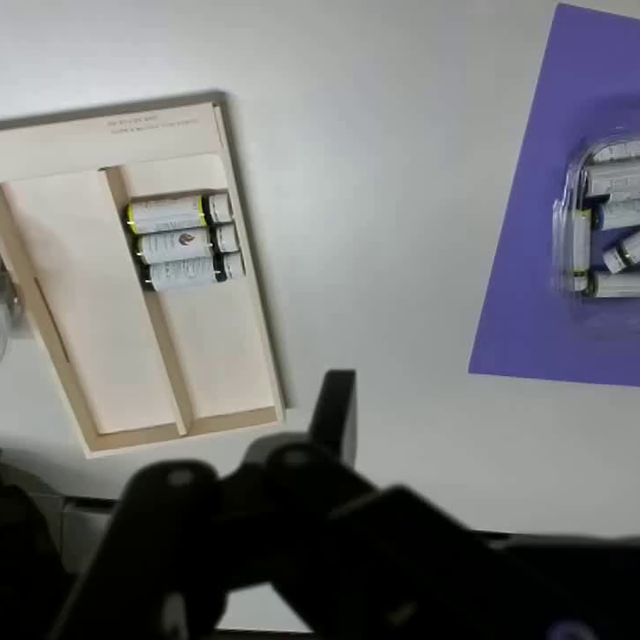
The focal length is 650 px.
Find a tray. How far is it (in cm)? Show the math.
Pixel: (82, 284)
Edges: (19, 294), (251, 249)
Span in pixels = √((251 − 19)² + (294 − 249)²) = 236 px
Actual span ≈ 18.7 cm
Distance from the camera = focal length × actual span / span in pixels = 650 × 18.7 / 236 = 51.5 cm
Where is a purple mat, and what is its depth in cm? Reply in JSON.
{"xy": [516, 303], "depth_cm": 60.3}
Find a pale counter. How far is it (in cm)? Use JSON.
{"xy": [392, 223], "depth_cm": 55.6}
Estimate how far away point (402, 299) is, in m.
0.589
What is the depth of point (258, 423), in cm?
60.1
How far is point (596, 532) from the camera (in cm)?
75.7
